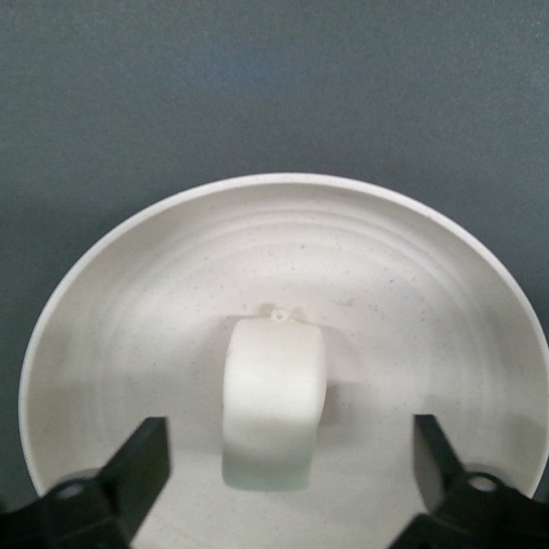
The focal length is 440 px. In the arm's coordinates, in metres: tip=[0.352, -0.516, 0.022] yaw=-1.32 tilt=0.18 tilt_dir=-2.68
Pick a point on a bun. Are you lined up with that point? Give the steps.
Bun: at (277, 396)
Spot straight below the gripper: (292, 447)
Gap right in the picture ≈ -0.005 m
Gap up in the picture ≈ 0.025 m
Picture right, in the arm's axes = (cos(yaw), sin(yaw)) = (cos(-1.32), sin(-1.32)) = (0.248, -0.969)
Picture up, in the arm's axes = (-sin(yaw), cos(yaw)) = (0.969, 0.248)
Move = gap right · picture right + gap up · picture up = -0.005 · (0.248, -0.969) + 0.025 · (0.969, 0.248) = (0.023, 0.011) m
New position = tip + move = (0.352, -0.516) + (0.023, 0.011) = (0.375, -0.505) m
Length of the move = √(0.023² + 0.011²) = 0.025 m
Lined up (within 0.02 m)? 0.025 ≥ 0.02, so no
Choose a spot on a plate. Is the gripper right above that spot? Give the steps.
Plate: at (124, 246)
Spot straight below the gripper: (292, 447)
Gap right in the picture ≈ -0.056 m
Gap up in the picture ≈ 0.075 m
Picture right, in the arm's axes = (cos(yaw), sin(yaw)) = (cos(-1.32), sin(-1.32)) = (0.248, -0.969)
Picture up, in the arm's axes = (-sin(yaw), cos(yaw)) = (0.969, 0.248)
Move = gap right · picture right + gap up · picture up = -0.056 · (0.248, -0.969) + 0.075 · (0.969, 0.248) = (0.059, 0.073) m
New position = tip + move = (0.352, -0.516) + (0.059, 0.073) = (0.411, -0.443) m
Length of the move = √(0.059² + 0.073²) = 0.094 m
Lined up (within 0.02 m)? 0.094 ≥ 0.02, so no
